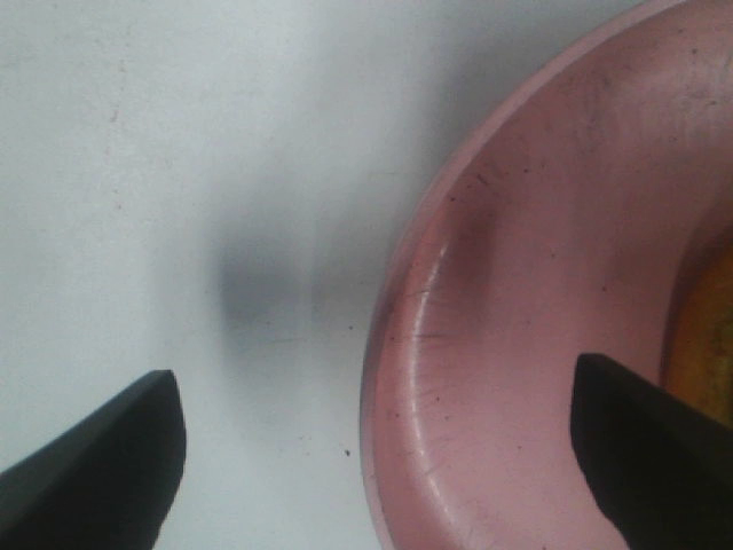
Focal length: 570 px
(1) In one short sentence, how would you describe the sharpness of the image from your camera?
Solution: The image is somewhat soft and grainy, with the gripper fingers looking blurry.
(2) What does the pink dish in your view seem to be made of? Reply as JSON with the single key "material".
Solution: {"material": "plastic"}
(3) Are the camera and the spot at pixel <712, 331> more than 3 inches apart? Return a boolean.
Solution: True
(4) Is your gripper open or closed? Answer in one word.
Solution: Open
